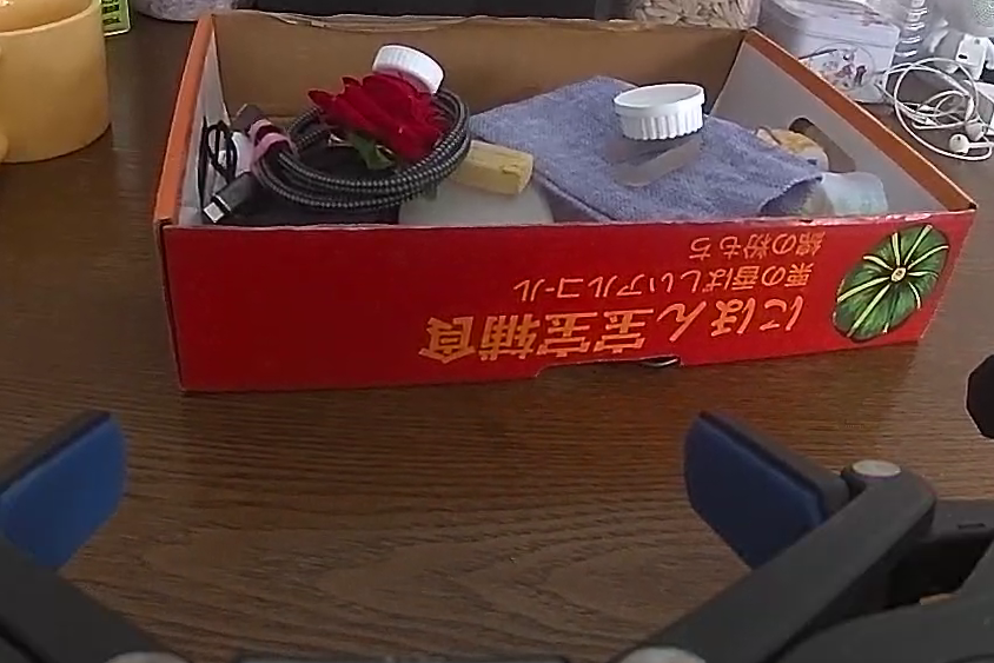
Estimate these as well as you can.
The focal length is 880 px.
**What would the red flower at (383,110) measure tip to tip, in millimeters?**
44

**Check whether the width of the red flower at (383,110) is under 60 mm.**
Yes

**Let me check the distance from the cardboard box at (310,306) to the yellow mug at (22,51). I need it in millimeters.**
242

